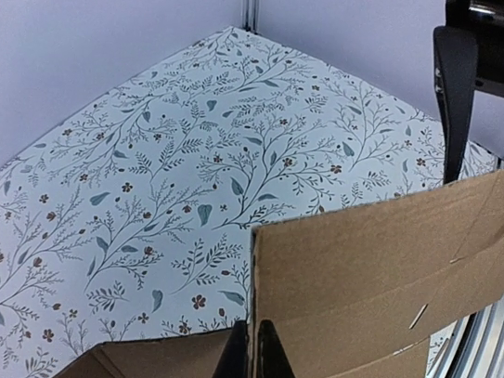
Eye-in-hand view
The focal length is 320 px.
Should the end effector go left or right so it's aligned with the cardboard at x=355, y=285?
right
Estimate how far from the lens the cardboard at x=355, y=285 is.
11.3cm
